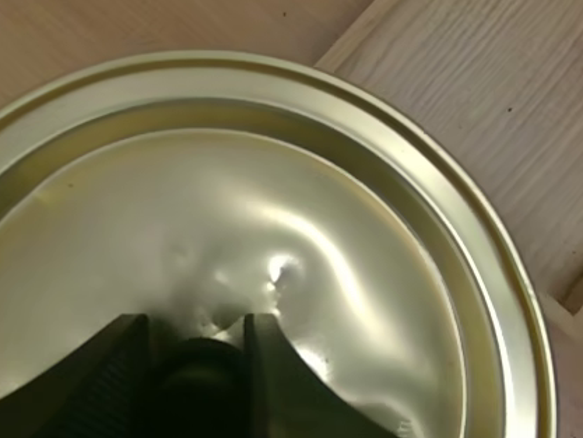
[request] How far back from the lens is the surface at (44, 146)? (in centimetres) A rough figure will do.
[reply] 13 centimetres.
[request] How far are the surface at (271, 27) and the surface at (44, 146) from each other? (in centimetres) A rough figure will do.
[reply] 16 centimetres.
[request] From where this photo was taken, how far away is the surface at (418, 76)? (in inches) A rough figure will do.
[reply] 10 inches.
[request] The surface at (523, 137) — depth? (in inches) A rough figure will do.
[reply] 10 inches.
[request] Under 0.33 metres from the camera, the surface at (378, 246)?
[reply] Yes.
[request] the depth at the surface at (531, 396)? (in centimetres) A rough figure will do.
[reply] 14 centimetres.
